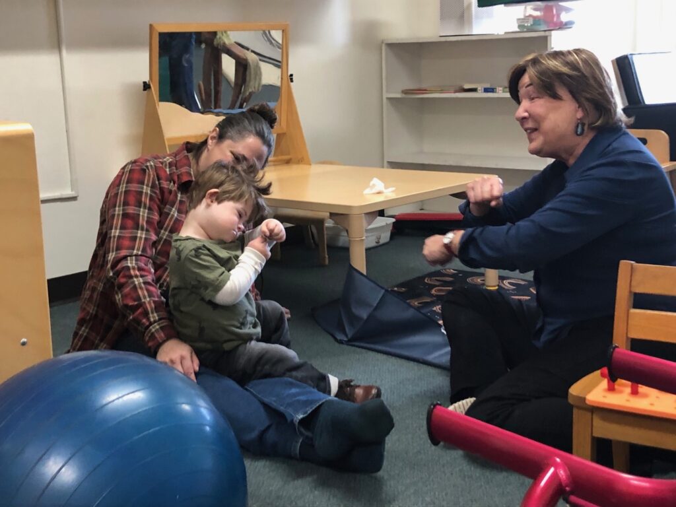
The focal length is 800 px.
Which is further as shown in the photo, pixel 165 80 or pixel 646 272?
pixel 165 80

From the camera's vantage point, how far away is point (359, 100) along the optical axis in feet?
14.6

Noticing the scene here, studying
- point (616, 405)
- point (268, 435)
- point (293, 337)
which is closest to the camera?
point (616, 405)

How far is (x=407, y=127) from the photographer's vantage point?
15.5ft

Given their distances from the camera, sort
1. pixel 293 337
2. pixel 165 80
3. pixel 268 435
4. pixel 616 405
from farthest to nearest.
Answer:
pixel 165 80 > pixel 293 337 > pixel 268 435 > pixel 616 405

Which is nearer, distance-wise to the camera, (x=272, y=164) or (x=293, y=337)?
(x=293, y=337)

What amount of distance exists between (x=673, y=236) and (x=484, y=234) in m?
0.39

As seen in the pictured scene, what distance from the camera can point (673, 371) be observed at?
2.60 ft

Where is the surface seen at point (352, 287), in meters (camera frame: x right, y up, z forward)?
(0.05, -0.11, 2.57)

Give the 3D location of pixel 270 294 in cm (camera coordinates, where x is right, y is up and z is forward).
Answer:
(-27, -17, 325)

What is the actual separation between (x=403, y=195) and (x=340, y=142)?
69.1 inches

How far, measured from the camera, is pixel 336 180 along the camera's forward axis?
10.4 feet

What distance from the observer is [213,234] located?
1.82 m

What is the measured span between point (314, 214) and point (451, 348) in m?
1.68

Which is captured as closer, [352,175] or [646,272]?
[646,272]

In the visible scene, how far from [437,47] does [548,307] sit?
3.12 metres

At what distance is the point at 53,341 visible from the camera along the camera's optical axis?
274cm

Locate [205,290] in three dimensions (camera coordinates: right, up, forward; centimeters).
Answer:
(-29, -8, 174)

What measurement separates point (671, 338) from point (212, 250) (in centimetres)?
96

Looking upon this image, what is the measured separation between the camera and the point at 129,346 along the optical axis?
1.95m

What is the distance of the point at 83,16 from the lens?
3.19m

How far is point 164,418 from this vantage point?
120 cm

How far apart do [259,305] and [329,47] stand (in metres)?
2.47
